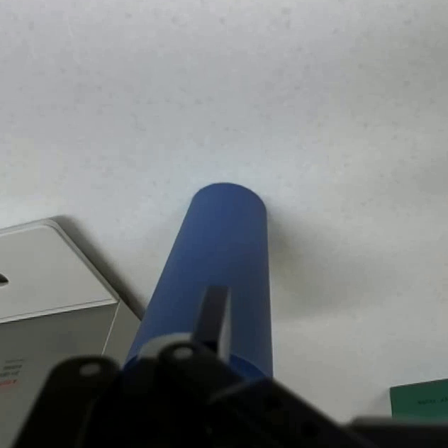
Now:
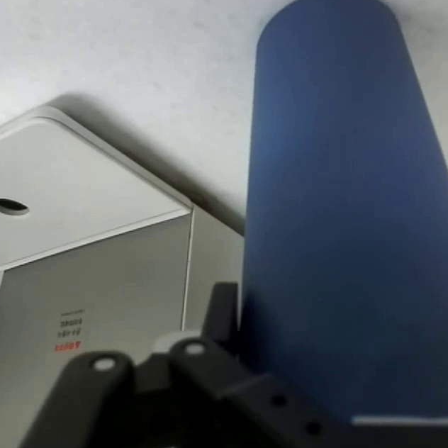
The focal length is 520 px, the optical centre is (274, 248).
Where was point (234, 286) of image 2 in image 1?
on the gripper
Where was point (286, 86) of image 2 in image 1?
[185, 230]
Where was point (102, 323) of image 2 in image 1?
[37, 368]
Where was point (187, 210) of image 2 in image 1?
[115, 301]
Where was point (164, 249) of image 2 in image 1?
[94, 323]
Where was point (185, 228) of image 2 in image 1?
[111, 313]
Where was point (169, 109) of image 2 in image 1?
[120, 235]
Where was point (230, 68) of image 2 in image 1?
[161, 219]
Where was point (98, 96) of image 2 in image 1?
[81, 220]
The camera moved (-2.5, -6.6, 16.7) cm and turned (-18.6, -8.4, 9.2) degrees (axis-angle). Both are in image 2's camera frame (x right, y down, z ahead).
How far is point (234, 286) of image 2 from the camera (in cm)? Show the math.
In image 1: it moves with the camera, so can't triangulate
Depth ≈ 15.4 cm
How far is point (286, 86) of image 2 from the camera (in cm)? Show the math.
In image 1: (185, 230)
Lens distortion: small
Corrected for the turn = (185, 230) rotated by (18.6, 8.4, -9.2) degrees = (243, 64)
Disparity in x = 243 - 286 = -43 px
Pixels from centre = 243 - 274 = -31 px
Depth = (focal length * move right - pixels from centre * move ahead) / disparity = (520 * (-2.5) - (-31) * 16.7) / (-43) = (-1300 - (-517.7)) / (-43) = -782.3 / (-43) = 18.2 cm
